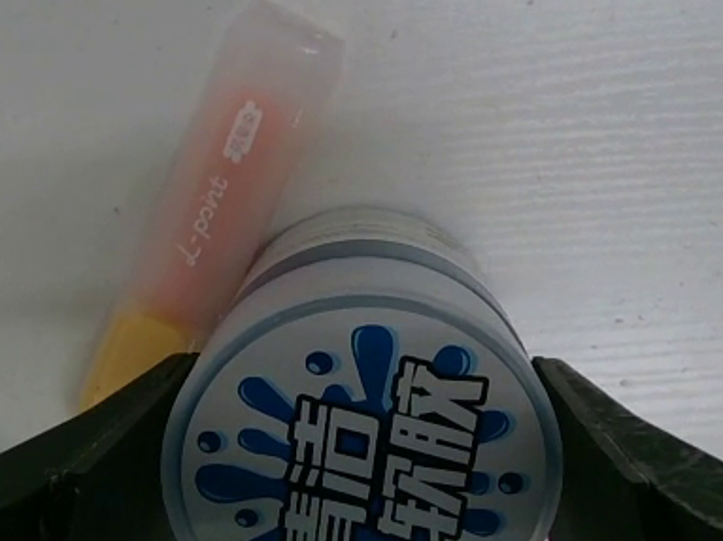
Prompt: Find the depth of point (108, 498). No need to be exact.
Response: About 0.09 m

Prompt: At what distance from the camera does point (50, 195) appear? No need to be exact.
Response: About 0.17 m

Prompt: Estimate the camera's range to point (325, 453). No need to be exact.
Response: About 0.11 m

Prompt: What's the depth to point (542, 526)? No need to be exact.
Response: About 0.11 m

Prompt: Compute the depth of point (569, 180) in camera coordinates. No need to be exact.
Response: About 0.17 m

